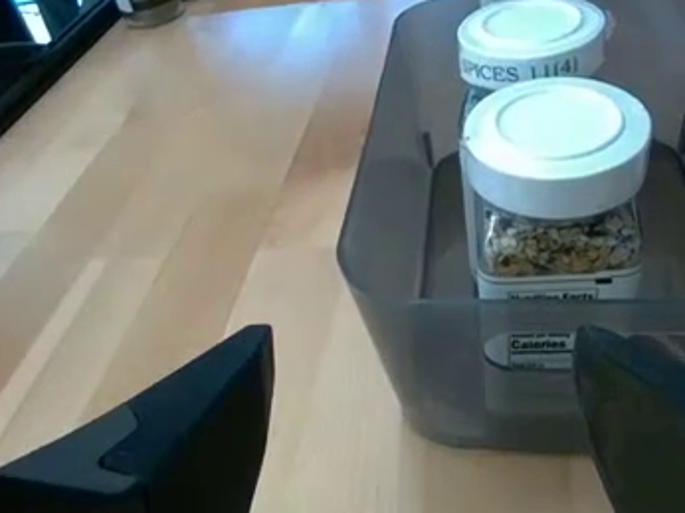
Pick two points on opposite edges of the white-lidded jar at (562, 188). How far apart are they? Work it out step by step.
Real size ≈ 4.0 cm
Edges: (466, 188), (638, 188)
Size in pixels = 638 − 466 = 172 px
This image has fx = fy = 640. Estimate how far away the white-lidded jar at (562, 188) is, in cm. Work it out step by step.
Distance from the camera = focal length × real size ÷ size in pixels = 640 × 4.0 ÷ 172 = 14.9 cm
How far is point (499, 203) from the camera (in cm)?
15.6
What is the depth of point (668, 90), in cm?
29.6
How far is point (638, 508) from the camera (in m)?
0.085
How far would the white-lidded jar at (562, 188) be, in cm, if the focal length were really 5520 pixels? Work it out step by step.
Distance from the camera = focal length × real size ÷ size in pixels = 5520 × 4.0 ÷ 172 = 128.4 cm
